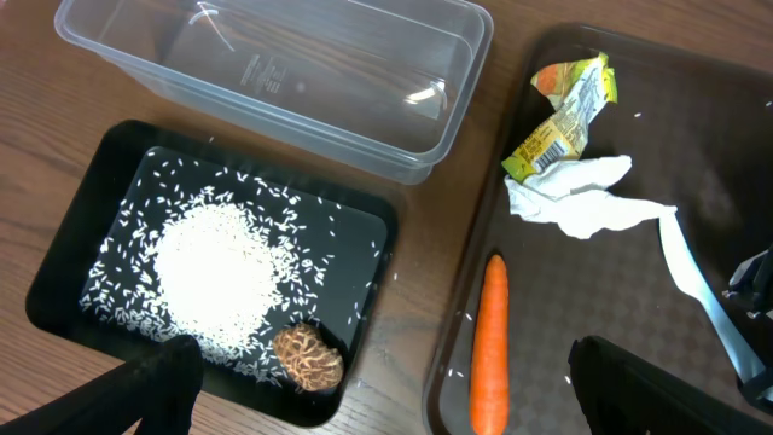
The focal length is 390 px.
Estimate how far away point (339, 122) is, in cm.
37.7
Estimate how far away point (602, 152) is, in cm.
36.5
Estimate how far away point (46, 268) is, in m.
0.327
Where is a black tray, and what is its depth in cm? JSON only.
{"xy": [135, 139], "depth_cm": 36.7}
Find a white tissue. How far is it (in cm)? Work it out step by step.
Pixel: (562, 197)
Edges: (581, 161), (598, 229)
Size in the image = √((598 − 581)² + (229 − 161)²) = 70 px
Actual size ≈ 5.9 cm
Distance from the camera = focal length × actual size / size in the image = 390 × 5.9 / 70 = 32.9 cm
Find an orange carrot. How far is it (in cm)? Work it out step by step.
Pixel: (489, 388)
Edges: (474, 344), (506, 344)
Size in the image = 506 − 474 = 32 px
Actual size ≈ 2.6 cm
Distance from the camera = focal length × actual size / size in the image = 390 × 2.6 / 32 = 31.7 cm
